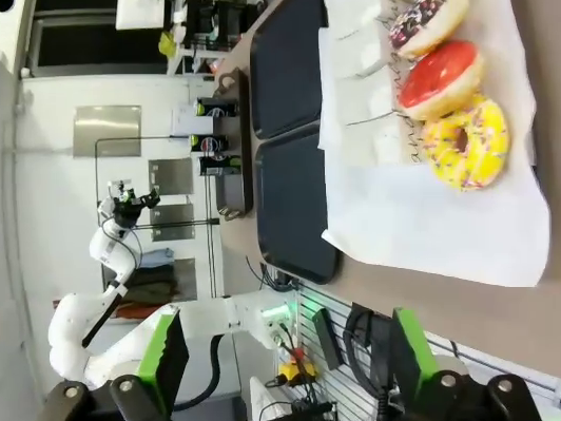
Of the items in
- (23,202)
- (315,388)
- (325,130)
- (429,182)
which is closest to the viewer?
(429,182)

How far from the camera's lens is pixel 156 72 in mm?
3188

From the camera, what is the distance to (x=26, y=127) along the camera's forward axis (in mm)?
2825

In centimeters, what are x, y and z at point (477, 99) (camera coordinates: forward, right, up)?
(28.5, 16.5, 9.3)

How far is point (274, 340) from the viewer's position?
100.6 centimetres

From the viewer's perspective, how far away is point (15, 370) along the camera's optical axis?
2393 millimetres

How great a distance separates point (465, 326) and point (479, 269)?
76mm

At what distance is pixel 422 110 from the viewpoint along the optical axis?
31.7 cm

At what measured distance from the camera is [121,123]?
308.6cm

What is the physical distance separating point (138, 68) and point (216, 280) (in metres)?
2.032

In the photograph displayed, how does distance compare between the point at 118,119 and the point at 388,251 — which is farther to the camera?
the point at 118,119

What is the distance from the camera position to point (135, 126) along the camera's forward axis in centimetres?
312.2

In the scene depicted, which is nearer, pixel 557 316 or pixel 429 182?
pixel 557 316

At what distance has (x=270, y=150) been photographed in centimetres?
75.2

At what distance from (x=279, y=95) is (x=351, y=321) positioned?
45.6 cm

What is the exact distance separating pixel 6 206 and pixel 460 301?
10.778 ft

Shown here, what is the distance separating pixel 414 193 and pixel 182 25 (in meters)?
2.337

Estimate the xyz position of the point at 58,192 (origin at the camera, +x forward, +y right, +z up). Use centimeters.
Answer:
(293.5, -190.7, 15.7)

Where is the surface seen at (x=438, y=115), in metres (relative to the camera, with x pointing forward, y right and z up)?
(0.317, 0.141, 0.084)

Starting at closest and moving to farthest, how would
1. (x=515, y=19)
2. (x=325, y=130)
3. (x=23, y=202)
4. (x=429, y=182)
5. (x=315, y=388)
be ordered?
(x=515, y=19) → (x=429, y=182) → (x=325, y=130) → (x=315, y=388) → (x=23, y=202)

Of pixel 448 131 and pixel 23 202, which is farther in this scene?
pixel 23 202

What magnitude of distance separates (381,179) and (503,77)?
7.67 inches

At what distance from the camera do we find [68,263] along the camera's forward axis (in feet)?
9.728
